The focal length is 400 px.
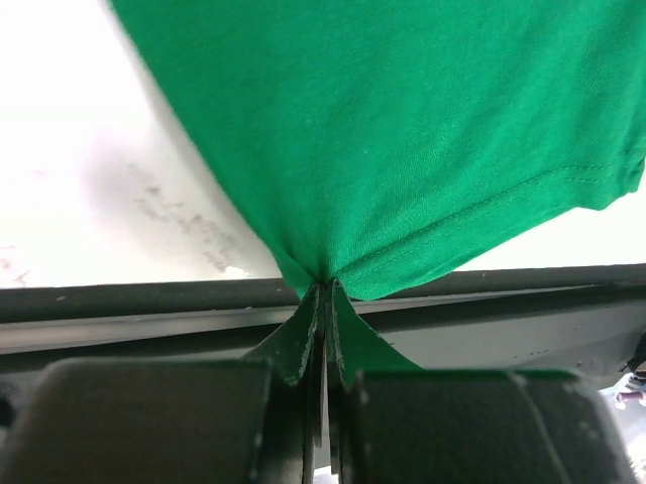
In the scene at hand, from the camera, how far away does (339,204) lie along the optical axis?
0.415 ft

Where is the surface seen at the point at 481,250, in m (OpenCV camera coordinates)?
(0.066, 0.003, 0.170)

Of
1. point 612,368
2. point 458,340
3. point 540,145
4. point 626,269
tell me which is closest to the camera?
point 540,145

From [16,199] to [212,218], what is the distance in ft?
0.153

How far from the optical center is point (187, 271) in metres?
0.124

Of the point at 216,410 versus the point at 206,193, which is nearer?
the point at 216,410

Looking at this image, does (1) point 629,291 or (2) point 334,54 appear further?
(1) point 629,291

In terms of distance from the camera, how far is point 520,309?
0.745 feet

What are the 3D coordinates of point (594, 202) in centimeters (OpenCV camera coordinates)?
(11.9, -1.9, 17.6)

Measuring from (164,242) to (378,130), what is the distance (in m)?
0.071

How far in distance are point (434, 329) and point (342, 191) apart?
0.106m

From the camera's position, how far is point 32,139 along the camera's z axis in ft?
0.288

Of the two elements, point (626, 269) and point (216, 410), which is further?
point (626, 269)

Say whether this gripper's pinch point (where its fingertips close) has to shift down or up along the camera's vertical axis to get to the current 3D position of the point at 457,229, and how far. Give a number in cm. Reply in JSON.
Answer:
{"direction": "up", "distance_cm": 2.4}

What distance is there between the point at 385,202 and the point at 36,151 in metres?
0.098

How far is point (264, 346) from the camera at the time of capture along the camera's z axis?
0.088 metres

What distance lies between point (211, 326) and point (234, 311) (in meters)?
0.011

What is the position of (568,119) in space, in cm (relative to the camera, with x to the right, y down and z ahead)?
(9.0, -4.7, 14.7)

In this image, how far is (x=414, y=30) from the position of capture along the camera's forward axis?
0.103 meters

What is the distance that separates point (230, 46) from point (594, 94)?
130 mm

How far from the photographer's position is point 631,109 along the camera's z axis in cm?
14.9

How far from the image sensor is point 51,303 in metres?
0.124

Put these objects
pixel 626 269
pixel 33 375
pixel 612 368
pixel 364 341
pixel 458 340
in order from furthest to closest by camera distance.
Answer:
pixel 612 368
pixel 626 269
pixel 458 340
pixel 33 375
pixel 364 341

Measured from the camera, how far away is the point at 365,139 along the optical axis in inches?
4.63

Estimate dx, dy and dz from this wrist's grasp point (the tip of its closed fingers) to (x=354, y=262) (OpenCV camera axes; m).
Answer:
(0.011, -0.012, -0.002)

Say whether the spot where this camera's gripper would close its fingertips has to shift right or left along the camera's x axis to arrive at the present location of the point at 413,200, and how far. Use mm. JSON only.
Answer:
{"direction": "right", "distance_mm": 31}

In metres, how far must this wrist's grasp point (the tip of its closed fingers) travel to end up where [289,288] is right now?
0.015
